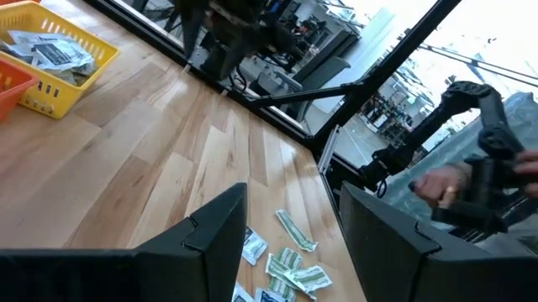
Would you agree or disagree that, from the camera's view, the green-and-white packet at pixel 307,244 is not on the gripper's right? Disagree
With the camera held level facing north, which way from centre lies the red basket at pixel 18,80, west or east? West
